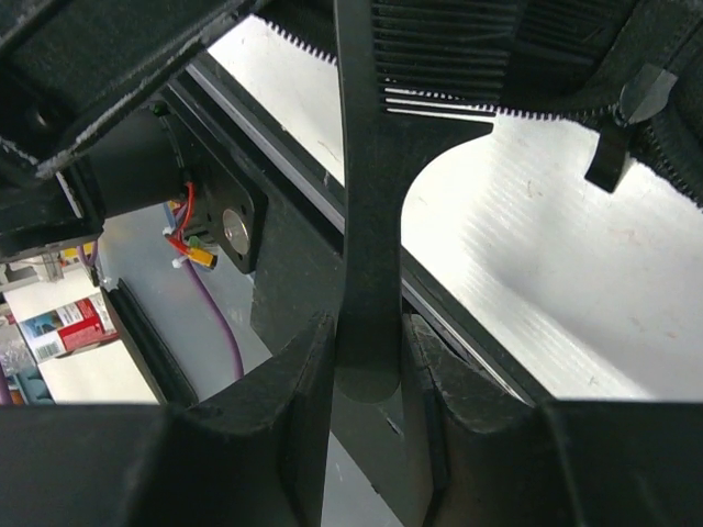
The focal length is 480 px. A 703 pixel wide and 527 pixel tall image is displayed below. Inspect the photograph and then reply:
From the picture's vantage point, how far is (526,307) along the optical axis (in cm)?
16.1

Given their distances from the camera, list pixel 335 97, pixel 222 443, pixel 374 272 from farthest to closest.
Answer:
pixel 335 97
pixel 374 272
pixel 222 443

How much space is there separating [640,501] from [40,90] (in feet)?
0.415

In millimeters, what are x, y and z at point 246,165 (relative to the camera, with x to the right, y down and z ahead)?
(-61, -57, 281)

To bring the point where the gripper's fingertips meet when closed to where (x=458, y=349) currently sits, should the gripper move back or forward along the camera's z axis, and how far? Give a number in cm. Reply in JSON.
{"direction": "forward", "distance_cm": 4.7}

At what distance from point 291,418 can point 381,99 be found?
0.073m

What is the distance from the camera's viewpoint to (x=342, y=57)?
106mm

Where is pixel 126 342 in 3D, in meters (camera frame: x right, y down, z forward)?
(-0.297, 0.104, 0.646)

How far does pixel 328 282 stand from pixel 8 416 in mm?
225

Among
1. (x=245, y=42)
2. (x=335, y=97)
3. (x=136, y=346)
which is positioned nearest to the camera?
(x=335, y=97)

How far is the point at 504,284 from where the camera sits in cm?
16.5

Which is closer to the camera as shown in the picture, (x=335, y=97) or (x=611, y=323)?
(x=611, y=323)

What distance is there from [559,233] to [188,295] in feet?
1.267

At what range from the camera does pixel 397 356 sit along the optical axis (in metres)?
0.137

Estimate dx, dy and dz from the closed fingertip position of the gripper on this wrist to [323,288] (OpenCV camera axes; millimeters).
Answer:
(-20, -4, 115)

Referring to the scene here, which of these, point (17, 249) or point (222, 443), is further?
point (17, 249)

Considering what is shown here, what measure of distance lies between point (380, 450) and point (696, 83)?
0.783 ft

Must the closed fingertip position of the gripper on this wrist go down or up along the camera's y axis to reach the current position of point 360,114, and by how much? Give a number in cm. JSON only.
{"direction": "up", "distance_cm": 5.3}

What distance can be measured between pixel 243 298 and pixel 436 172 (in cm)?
22.6

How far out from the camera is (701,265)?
11.4cm

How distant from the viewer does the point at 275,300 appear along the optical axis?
317 mm

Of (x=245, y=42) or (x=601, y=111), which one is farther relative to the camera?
(x=245, y=42)

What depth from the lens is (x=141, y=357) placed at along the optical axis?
1.999 ft

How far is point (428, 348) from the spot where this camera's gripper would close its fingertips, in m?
0.043

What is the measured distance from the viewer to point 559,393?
6.44 inches

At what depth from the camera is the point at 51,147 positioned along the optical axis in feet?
0.368

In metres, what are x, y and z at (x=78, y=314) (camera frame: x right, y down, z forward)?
(-0.396, 0.074, 0.712)
